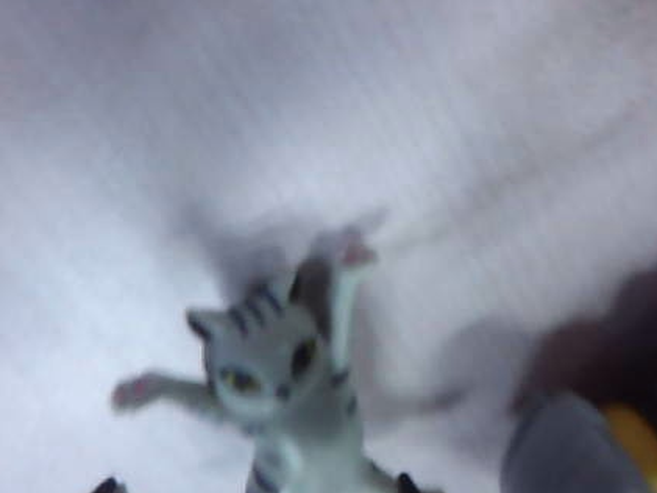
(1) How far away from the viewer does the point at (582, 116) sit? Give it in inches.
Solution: Roughly 4.1 inches
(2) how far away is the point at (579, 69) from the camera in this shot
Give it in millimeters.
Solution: Roughly 101 millimeters
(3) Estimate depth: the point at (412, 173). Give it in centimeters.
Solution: Roughly 10.9 centimeters
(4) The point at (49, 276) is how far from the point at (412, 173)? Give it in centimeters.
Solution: Roughly 6.1 centimeters
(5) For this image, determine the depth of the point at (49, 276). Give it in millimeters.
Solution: Roughly 115 millimeters
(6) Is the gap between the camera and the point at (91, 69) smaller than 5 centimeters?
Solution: No
